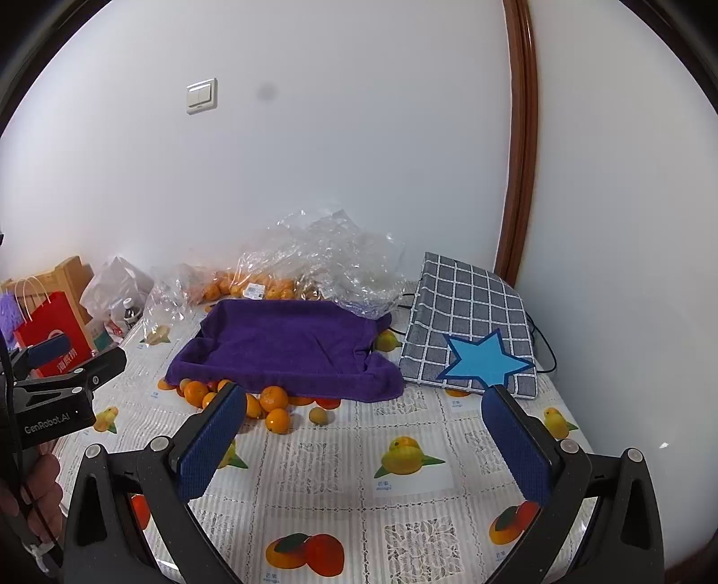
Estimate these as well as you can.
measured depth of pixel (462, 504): 245mm
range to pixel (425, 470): 290mm
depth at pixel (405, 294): 626mm
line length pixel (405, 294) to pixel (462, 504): 459mm
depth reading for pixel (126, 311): 546mm
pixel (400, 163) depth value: 594mm
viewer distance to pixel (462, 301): 535mm
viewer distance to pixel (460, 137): 557mm
